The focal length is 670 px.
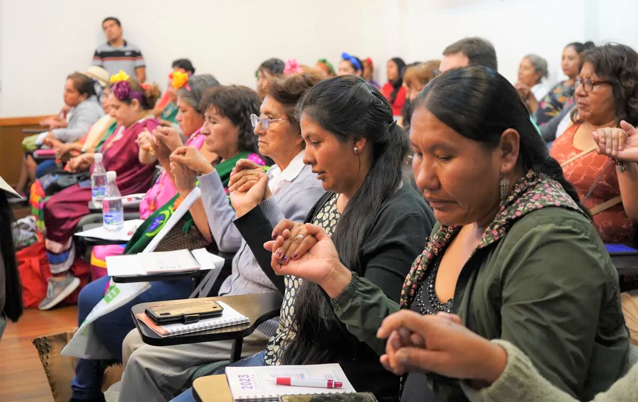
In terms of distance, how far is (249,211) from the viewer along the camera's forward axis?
6.31 feet

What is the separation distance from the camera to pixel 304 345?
1.66 metres

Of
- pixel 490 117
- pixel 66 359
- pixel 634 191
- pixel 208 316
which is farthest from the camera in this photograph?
pixel 66 359

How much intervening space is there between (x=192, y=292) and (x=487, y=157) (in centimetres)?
164

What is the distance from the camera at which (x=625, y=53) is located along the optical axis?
8.04 feet

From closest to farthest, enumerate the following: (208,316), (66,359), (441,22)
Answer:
(208,316), (66,359), (441,22)

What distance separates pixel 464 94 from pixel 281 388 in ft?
2.12

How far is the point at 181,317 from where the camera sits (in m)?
1.79

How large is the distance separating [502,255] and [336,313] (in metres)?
0.38

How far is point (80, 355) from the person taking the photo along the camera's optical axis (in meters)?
2.52

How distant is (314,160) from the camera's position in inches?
68.4

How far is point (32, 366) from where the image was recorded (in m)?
3.26

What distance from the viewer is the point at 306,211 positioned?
6.97ft

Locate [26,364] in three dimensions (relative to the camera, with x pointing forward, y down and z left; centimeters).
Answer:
(328, 80, 143)

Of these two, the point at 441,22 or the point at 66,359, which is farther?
the point at 441,22

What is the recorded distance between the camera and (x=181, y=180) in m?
2.62

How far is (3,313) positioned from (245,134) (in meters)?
1.23

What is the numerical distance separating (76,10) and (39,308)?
602 centimetres

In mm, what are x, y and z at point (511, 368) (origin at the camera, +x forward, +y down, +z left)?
(906, 225, -259)

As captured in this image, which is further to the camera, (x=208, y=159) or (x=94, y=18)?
(x=94, y=18)

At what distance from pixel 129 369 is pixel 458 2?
6.35m

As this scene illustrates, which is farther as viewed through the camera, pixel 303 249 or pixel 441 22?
pixel 441 22

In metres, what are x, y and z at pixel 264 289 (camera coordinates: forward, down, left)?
(2.19, 0.29, 0.18)
